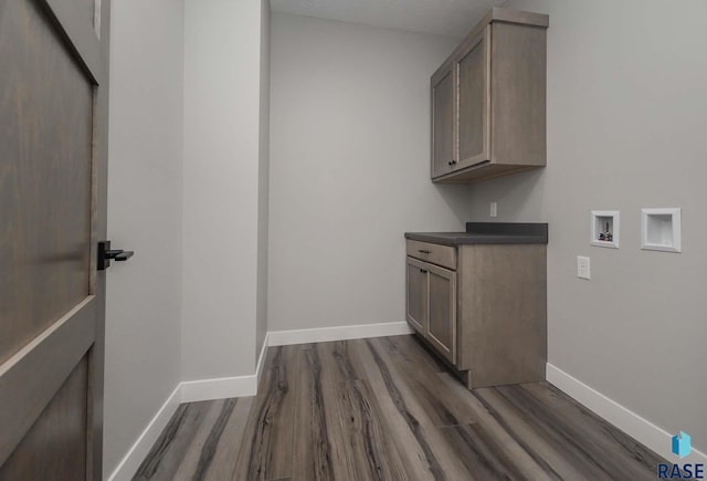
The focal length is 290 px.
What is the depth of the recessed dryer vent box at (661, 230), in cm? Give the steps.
Edge pixels: (662, 208), (662, 251)
True span ~ 18.0 cm
Span in pixels = 251 - 208 = 43 px
Depth = focal length * true span / span in pixels = 290 * 18.0 / 43 = 121.4 cm
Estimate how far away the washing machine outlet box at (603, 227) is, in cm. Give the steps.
Edge pixels: (604, 210), (604, 247)
True span ~ 18.1 cm
Span in pixels = 247 - 210 = 37 px
Depth = focal length * true span / span in pixels = 290 * 18.1 / 37 = 141.9 cm
